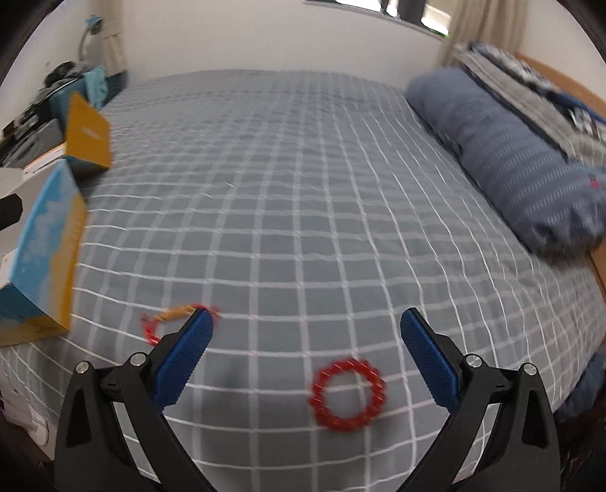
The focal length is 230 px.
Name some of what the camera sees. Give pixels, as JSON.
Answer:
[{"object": "red beaded bracelet", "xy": [349, 394]}]

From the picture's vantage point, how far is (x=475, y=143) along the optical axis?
45.6 centimetres

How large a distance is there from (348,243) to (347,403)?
19.2 cm

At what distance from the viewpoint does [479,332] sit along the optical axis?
23.0 centimetres

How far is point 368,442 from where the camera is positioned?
14.9 cm

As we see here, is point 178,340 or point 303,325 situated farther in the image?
point 303,325

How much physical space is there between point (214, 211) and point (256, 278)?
4.98 inches

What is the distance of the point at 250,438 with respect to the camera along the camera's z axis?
0.463 feet

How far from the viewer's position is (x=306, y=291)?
248 millimetres

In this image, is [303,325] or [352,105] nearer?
[303,325]

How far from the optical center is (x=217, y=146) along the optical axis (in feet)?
1.47

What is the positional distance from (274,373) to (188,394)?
85 millimetres

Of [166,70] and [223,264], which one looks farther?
[166,70]

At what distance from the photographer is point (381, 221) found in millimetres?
335

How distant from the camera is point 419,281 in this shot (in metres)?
0.27

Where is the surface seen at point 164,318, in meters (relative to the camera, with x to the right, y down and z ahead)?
(-0.151, 0.075, 0.200)

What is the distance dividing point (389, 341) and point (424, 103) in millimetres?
881

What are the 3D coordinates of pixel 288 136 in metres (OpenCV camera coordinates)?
(-0.050, -0.262, 0.512)
